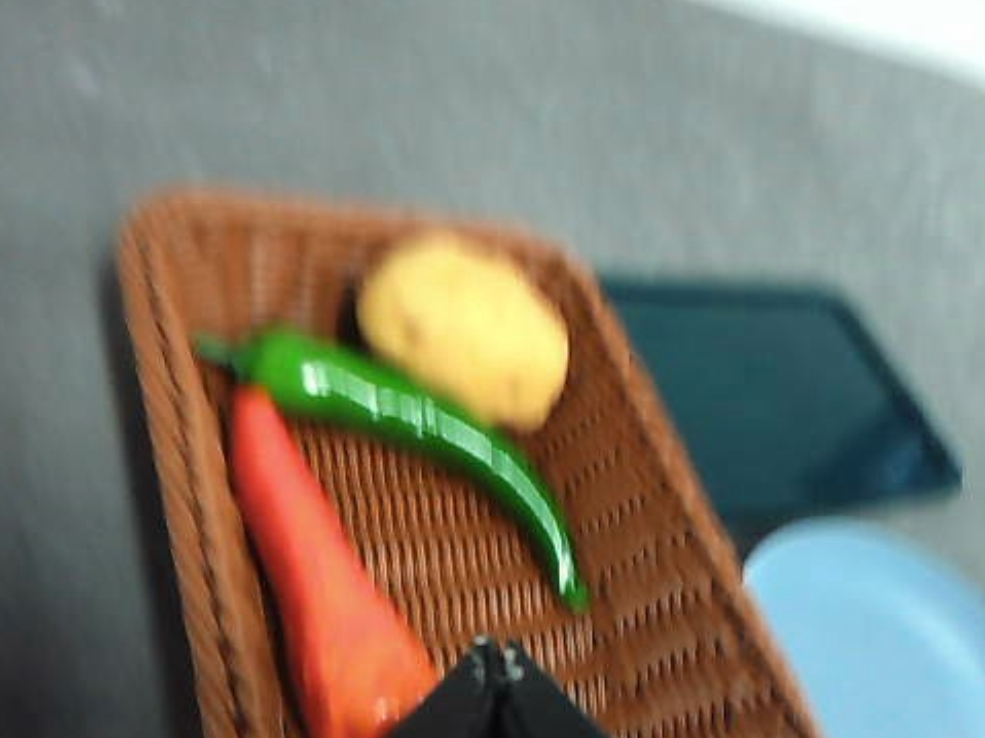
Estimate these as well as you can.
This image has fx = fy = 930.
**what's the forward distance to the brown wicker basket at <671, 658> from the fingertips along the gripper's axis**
18.0 centimeters

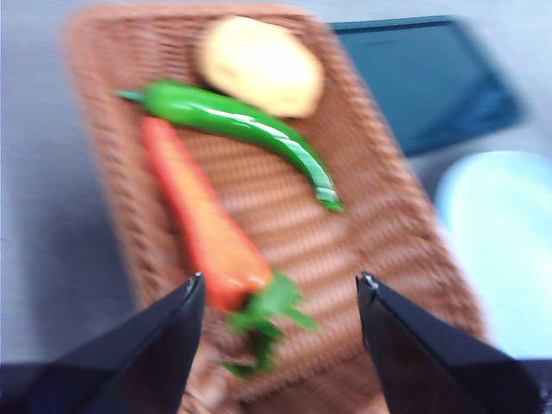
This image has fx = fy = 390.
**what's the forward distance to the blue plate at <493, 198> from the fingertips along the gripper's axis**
24.3 centimeters

